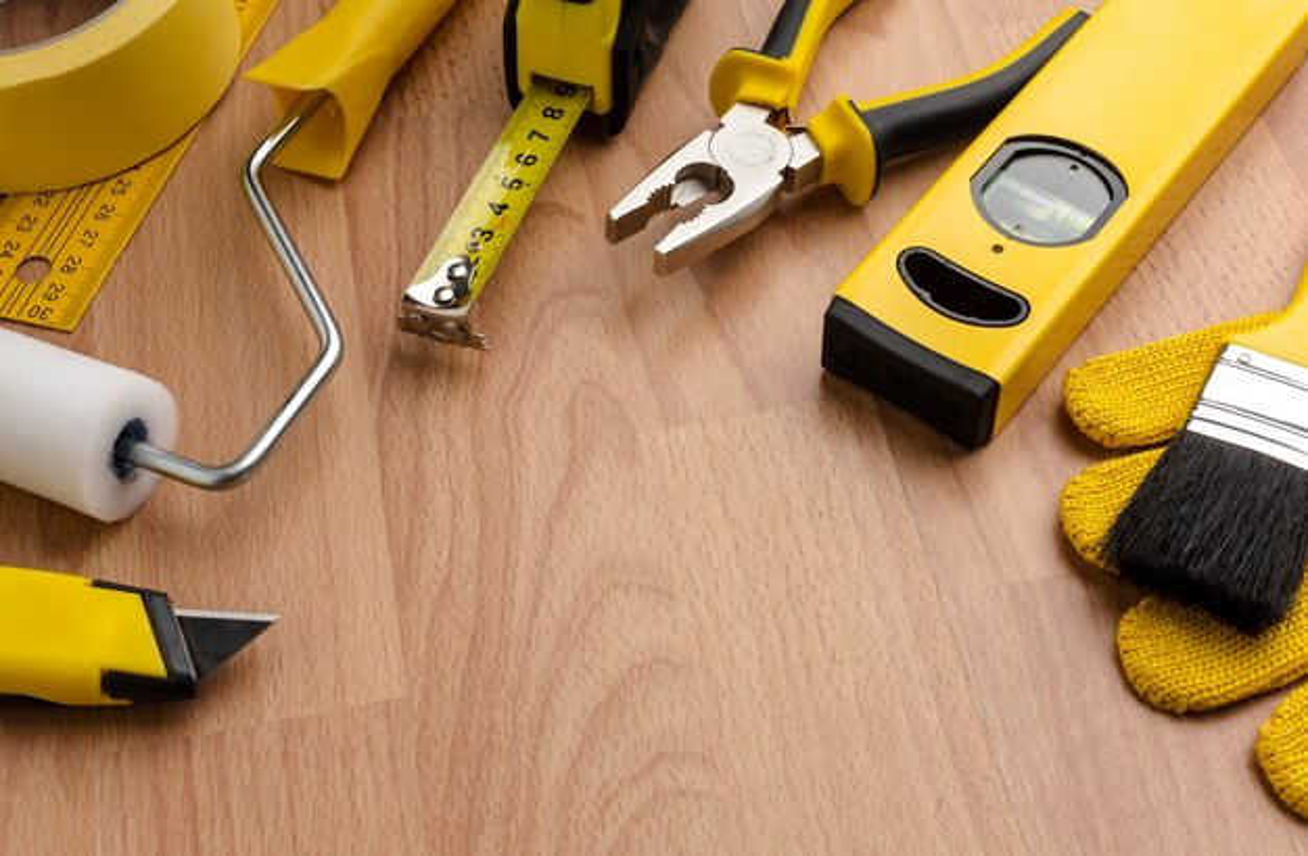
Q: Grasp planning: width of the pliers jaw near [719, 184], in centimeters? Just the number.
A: 2.9
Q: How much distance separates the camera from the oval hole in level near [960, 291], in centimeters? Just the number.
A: 67.3
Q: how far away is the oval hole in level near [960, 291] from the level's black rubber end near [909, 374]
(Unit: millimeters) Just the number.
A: 29
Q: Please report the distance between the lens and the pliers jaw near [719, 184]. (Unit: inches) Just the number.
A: 27.6
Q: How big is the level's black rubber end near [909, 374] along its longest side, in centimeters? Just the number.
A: 5.2
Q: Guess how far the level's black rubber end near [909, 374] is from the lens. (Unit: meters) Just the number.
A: 0.662
